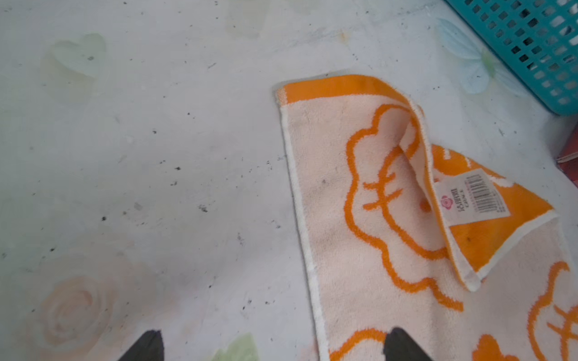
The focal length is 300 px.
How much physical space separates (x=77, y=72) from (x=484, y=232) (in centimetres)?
30.6

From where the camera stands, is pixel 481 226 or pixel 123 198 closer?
pixel 123 198

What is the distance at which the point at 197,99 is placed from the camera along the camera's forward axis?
217 mm

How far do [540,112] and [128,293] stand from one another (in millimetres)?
394

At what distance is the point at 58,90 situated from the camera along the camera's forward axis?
0.627ft

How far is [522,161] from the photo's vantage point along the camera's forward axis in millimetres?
291

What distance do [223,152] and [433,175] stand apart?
0.156 m

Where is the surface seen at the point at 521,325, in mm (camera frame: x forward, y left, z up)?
(240, -175, -102)

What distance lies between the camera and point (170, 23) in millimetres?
228

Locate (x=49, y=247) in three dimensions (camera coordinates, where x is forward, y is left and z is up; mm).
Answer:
(166, 135, -35)

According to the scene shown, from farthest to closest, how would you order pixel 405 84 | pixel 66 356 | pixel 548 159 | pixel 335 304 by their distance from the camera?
pixel 548 159, pixel 405 84, pixel 335 304, pixel 66 356

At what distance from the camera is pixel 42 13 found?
202 mm

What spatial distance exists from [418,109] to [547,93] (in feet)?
0.561

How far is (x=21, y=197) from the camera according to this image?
0.169m

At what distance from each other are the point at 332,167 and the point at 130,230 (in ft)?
0.471

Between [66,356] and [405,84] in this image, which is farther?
[405,84]

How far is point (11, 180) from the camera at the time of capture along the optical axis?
0.170 meters

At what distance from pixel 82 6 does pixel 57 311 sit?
19.3cm

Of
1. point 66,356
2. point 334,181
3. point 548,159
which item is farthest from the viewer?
point 548,159

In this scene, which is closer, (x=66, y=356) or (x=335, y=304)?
(x=66, y=356)

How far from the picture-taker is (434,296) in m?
0.226

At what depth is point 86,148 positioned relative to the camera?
0.611 ft

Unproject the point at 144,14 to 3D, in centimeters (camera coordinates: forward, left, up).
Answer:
(22.4, 11.0, 11.7)
